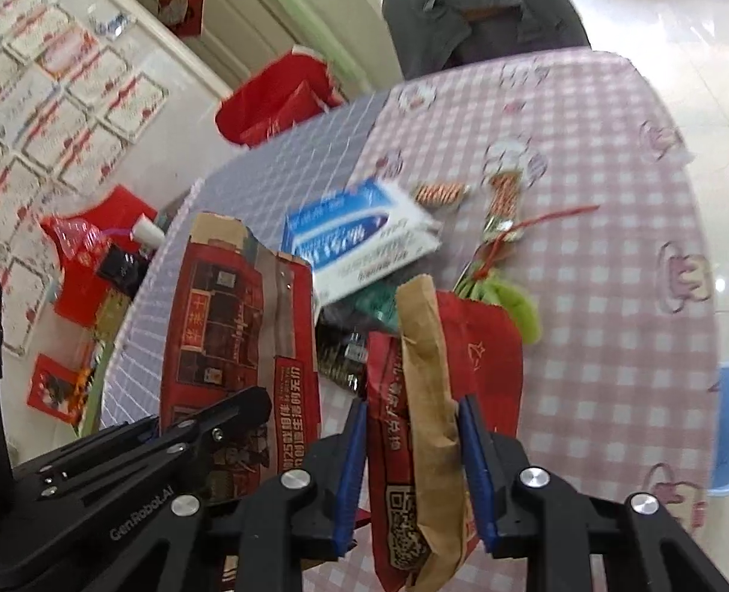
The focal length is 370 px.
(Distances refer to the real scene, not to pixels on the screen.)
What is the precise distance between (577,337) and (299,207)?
15.67 inches

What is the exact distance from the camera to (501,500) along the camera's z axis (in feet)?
0.219

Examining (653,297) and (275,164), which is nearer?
(653,297)

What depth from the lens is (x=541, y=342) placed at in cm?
22.8

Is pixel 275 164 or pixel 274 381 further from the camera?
pixel 275 164

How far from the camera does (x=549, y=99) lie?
330mm

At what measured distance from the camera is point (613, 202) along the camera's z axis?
23.7cm

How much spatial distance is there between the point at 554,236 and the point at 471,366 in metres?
0.193

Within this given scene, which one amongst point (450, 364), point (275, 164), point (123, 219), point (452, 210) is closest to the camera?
point (450, 364)

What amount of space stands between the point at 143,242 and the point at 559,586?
111.1cm

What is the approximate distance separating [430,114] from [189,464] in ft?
1.532

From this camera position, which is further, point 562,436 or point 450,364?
point 562,436

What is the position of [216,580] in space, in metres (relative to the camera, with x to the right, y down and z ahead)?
(-0.035, 0.060, 0.058)

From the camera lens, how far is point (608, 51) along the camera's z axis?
1.023 ft

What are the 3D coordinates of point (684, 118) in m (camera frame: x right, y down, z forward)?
(1.199, -0.728, 0.899)

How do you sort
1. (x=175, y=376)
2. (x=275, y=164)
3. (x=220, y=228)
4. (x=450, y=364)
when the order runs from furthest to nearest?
(x=275, y=164) > (x=220, y=228) > (x=175, y=376) > (x=450, y=364)

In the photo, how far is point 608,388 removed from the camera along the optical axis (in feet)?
0.611

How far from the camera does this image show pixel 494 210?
0.294 m

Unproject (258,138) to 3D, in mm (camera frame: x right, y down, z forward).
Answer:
(-356, -515, 1105)

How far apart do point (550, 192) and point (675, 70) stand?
1.731m

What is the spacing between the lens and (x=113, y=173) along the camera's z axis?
1039 mm

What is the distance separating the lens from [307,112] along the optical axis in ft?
3.207

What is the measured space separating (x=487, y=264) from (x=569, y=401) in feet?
0.381
